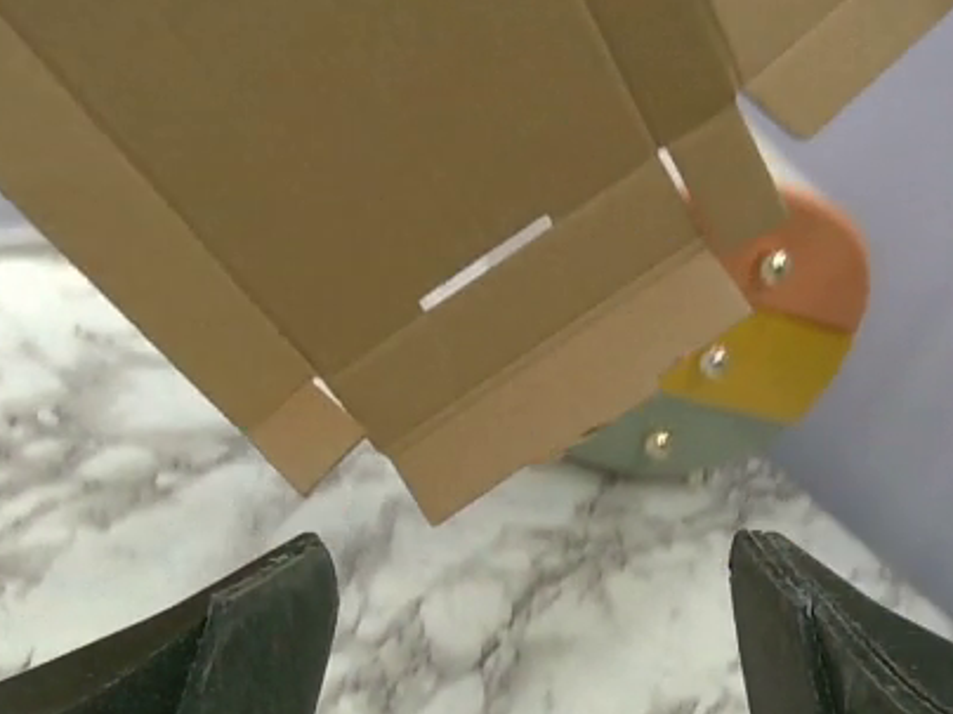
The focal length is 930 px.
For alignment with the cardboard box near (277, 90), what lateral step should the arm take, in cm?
7.0 to the left

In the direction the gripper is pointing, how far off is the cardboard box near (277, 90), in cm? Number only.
14.3

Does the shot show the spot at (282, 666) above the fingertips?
no

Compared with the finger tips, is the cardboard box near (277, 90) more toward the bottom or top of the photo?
top

